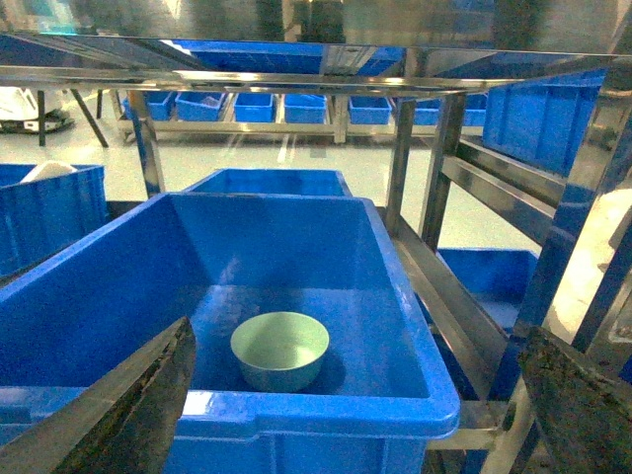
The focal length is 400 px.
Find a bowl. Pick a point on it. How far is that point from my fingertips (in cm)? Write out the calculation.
Where the fingertips would meet: at (359, 334), depth ~ 10.1 cm
Bowl: at (280, 350), depth ~ 53.5 cm
Forward = object depth - fingertip depth = 53.5 - 10.1 = 43.4 cm
Right of the fingertips ~ -6.7 cm
Down from the fingertips ~ 12.0 cm
Total distance = sqrt(forward**2 + right**2 + down**2) = sqrt(43.4**2 + (-6.7)**2 + 12.0**2) = 45.5 cm
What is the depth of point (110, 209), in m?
1.139
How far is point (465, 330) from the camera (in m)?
0.635
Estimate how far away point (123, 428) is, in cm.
7.0
